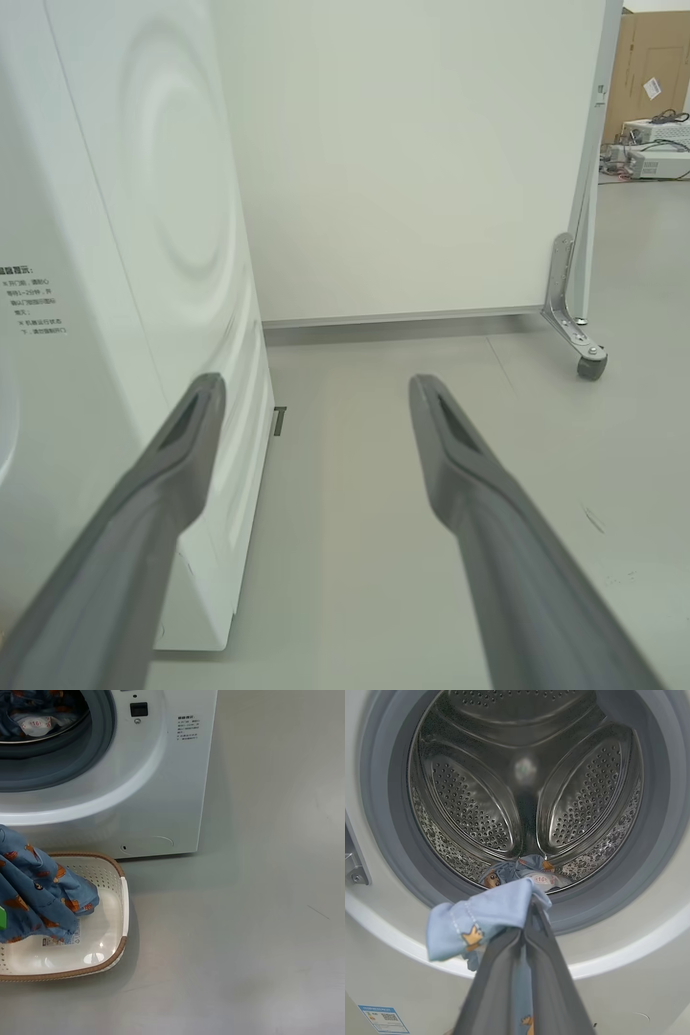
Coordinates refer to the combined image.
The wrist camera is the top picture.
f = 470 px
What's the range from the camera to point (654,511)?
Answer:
Looks like 645 mm.
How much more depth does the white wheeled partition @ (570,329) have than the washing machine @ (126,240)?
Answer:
Approximately 678 mm.
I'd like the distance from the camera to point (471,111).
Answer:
It's 880 mm away.
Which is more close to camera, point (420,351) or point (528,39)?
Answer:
Point (528,39) is closest.
